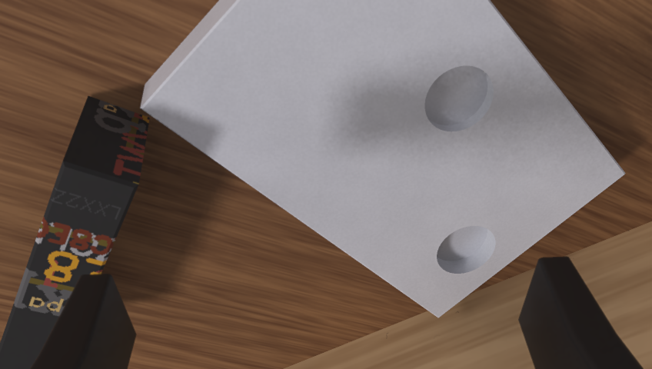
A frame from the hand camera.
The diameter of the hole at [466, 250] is 0.02 m.
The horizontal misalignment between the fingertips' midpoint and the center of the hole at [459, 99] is 0.05 m.
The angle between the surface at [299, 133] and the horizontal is 0 deg.
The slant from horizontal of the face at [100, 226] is 0 deg.
